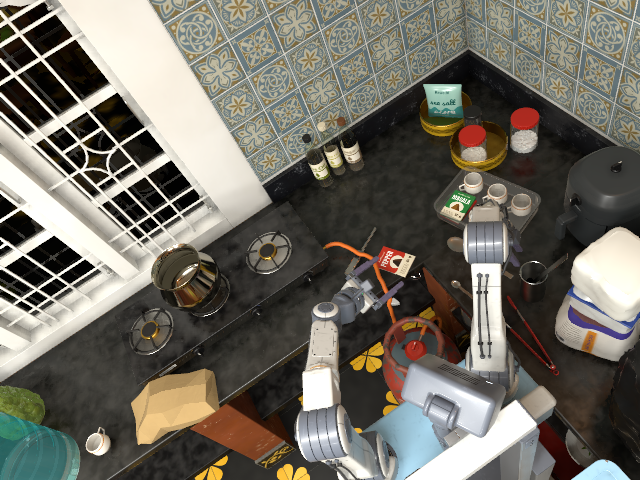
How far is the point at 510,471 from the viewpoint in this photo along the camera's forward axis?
1.200m

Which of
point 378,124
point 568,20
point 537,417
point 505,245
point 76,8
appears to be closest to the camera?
point 505,245

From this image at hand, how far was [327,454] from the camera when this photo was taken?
0.912 metres

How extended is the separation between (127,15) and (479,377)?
1303 millimetres

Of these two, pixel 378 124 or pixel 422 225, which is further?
pixel 378 124

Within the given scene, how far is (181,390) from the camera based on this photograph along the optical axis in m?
1.759

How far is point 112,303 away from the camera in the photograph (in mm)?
2138

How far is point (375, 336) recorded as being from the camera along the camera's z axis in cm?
220.0

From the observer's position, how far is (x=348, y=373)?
2.533 meters

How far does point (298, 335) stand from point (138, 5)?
1.146 metres

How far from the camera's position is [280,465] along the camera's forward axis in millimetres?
2394

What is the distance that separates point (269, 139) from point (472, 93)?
902 mm

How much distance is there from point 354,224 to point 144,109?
2.826 ft

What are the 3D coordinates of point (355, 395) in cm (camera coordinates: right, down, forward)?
(16.8, 73.7, 246.6)

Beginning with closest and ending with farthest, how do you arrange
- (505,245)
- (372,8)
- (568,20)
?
(505,245) → (568,20) → (372,8)

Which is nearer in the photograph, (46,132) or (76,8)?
(76,8)

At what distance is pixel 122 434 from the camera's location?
1832 millimetres

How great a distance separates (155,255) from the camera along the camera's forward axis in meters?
2.122

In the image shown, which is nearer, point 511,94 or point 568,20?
point 568,20

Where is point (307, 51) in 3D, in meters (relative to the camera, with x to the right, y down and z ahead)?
(-0.044, -0.657, 1.812)

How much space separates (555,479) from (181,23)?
213.7cm

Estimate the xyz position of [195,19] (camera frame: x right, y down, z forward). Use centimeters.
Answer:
(-37.1, -65.6, 154.9)

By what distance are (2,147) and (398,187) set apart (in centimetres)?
136.3
